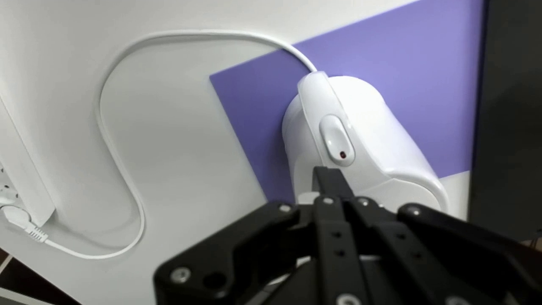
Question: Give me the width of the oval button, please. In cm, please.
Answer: roughly 1.6 centimeters

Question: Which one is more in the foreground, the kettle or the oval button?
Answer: the oval button

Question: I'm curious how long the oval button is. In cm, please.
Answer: roughly 4.0 centimeters

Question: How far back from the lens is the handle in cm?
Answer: roughly 24.5 centimeters

